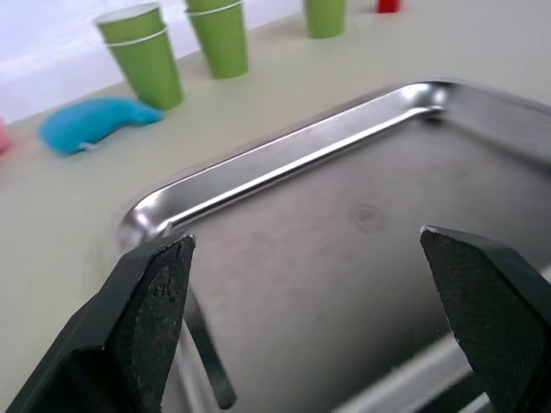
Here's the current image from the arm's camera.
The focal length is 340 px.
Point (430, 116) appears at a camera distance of 30 cm.
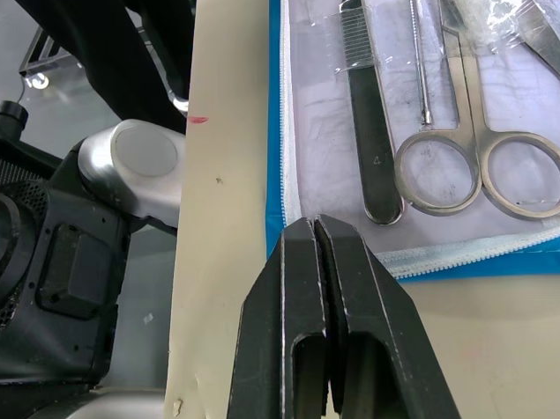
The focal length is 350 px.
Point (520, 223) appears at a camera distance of 9 cm.
